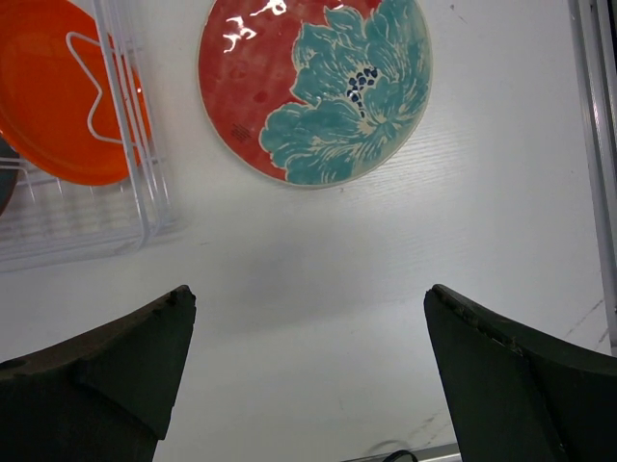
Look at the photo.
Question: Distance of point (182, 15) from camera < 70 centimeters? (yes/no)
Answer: Yes.

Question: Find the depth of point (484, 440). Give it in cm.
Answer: About 9.8 centimeters.

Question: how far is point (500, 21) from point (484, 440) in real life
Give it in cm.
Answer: About 38.8 centimeters.

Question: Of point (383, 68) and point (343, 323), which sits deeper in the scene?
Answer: Point (343, 323).

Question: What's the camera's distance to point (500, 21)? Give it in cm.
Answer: About 35.7 centimeters.

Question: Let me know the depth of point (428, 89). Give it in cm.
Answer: About 33.9 centimeters.

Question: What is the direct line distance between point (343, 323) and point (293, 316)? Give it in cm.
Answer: About 5.3 centimeters.

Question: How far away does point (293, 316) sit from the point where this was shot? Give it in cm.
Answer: About 40.0 centimeters.

